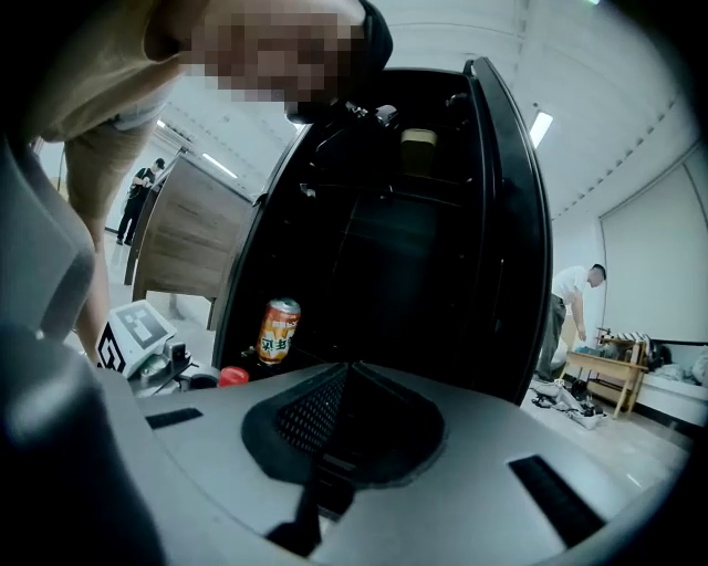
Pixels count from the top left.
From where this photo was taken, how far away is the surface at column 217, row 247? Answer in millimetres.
Estimated at 718 mm.
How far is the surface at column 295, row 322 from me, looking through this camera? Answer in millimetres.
277 mm.
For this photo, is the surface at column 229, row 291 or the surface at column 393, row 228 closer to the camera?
The nearer one is the surface at column 229, row 291.
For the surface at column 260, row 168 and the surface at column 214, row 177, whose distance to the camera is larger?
It would be the surface at column 260, row 168.
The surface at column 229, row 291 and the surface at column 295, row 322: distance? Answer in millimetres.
Roughly 125 mm in a straight line.
